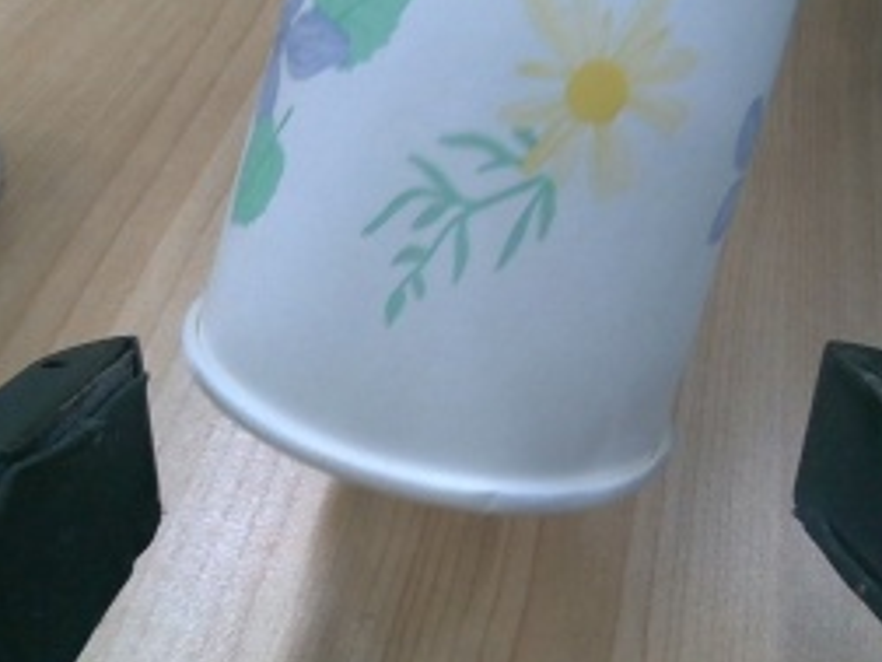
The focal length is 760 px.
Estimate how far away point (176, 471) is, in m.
0.155
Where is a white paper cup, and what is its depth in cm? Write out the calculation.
Location: (442, 323)
Edge pixels: (252, 131), (713, 262)
Size in the image = sqrt((713 - 252)^2 + (262 - 131)^2) = 479 px
Actual size ≈ 5.7 cm
Distance from the camera = focal length * actual size / size in the image = 760 * 5.7 / 479 = 9.0 cm
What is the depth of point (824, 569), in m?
0.147
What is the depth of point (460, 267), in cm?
8.1
